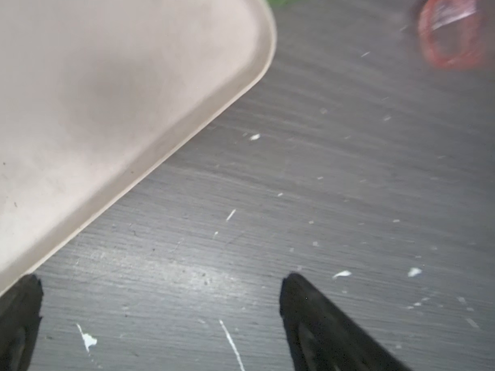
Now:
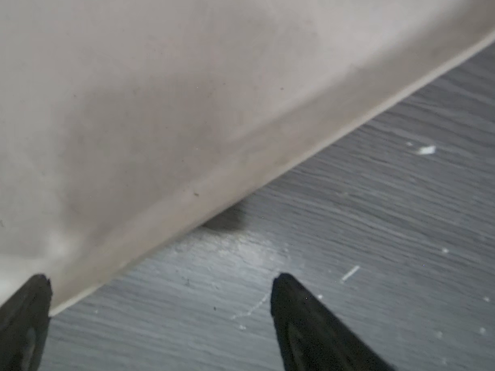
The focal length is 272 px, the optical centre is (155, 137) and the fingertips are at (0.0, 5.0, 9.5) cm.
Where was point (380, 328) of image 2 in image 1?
[256, 250]
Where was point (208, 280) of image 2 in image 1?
[147, 230]
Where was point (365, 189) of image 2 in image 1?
[227, 162]
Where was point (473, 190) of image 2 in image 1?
[285, 156]
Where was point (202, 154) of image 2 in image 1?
[134, 149]
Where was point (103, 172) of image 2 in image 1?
[77, 165]
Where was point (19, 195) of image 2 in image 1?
[26, 184]
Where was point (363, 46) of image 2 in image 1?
[207, 86]
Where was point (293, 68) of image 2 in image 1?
[176, 99]
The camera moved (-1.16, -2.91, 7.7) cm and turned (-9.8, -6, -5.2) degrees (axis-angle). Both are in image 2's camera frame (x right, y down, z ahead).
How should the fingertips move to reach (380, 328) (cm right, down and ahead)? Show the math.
Match in image 1: (256, 250)
Lens distortion: small
Without the rotation = (256, 250) rotated by (9.8, 6, 5.2) degrees = (274, 212)
Disparity in y = 212 - 328 = -116 px
Pixels from centre = 212 - 137 = 75 px
Depth = (focal length × move down - pixels from centre × move ahead) / disparity = (272 × (-2.91) - 75 × 7.7) / (-116) = (-791.52 - 577.5) / (-116) = -1369.02 / (-116) = 11.8 cm
Right of the camera ≈ 9.7 cm
Down from the camera ≈ 7.8 cm
From the fingertips = (right, down, depth) - fingertips = (9.7, 7.8, 11.8) - (0.0, 5.0, 9.5) = (9.7, 2.8, 2.3) cm
Is that point where the fingertips would close? no
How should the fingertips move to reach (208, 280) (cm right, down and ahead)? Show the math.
Match in image 1: (147, 230)
Lens distortion: small
Without the rotation = (147, 230) rotated by (9.8, 6, 5.2) degrees = (169, 181)
Disparity in y = 181 - 280 = -99 px
Pixels from centre = 181 - 137 = 44 px
Depth = (focal length × move down - pixels from centre × move ahead) / disparity = (272 × (-2.91) - 44 × 7.7) / (-99) = (-791.52 - 338.8) / (-99) = -1130.32 / (-99) = 11.4 cm
Right of the camera ≈ 2.2 cm
Down from the camera ≈ 5.6 cm
From the fingertips = (right, down, depth) - fingertips = (2.2, 5.6, 11.4) - (0.0, 5.0, 9.5) = (2.2, 0.6, 1.9) cm
Is that point where the fingertips would close? maybe
